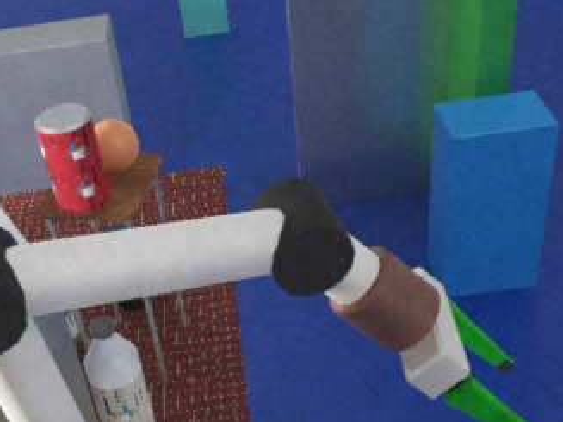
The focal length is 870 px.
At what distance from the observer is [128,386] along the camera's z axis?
3.451ft

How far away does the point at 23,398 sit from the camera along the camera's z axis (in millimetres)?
661

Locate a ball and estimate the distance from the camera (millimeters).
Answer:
[116, 145], 1068 millimeters

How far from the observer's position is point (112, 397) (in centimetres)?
105.2

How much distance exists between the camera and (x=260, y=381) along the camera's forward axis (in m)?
2.37

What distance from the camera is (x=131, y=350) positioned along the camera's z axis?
1055 mm

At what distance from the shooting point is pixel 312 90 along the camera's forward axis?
275.5 cm

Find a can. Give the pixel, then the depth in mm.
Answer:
[73,159], 987 mm

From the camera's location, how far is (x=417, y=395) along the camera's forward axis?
2293mm
